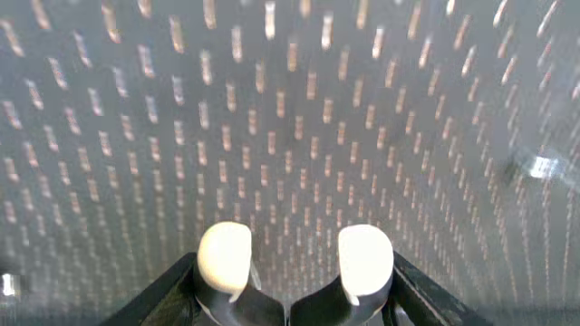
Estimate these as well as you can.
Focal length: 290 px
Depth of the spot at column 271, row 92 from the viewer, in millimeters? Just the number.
149
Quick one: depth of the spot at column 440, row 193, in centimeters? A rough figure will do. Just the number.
22
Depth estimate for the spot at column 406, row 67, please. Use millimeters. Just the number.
147
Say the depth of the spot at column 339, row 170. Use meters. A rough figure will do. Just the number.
0.19
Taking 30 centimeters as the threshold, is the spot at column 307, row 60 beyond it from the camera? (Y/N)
N
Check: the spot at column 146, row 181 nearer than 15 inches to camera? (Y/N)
Y
